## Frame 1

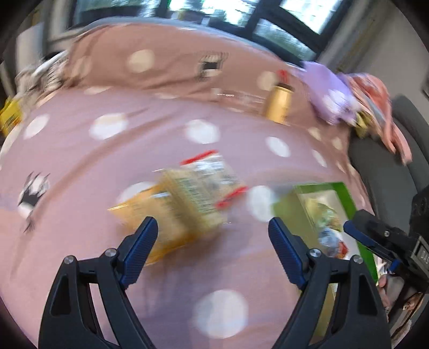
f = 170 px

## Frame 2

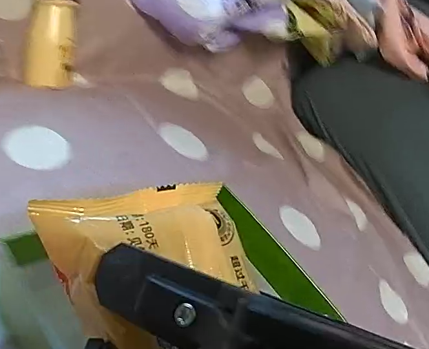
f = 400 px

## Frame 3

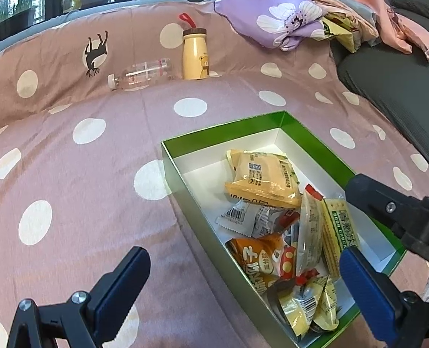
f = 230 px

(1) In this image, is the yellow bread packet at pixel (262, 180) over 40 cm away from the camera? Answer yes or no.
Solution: No.
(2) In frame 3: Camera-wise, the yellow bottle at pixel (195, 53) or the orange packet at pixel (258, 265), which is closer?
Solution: That would be the orange packet.
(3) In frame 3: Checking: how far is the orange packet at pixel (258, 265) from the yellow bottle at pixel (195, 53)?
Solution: About 51.1 cm.
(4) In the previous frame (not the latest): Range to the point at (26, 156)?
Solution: Somewhere near 36.1 cm.
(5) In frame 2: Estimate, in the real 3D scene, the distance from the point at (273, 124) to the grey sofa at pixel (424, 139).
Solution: The distance is about 31.9 cm.
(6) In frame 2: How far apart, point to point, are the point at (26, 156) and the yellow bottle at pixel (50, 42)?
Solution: Close to 19.4 cm.
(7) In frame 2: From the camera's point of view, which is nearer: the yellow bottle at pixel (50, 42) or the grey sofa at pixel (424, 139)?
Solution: The yellow bottle is closer to the camera.
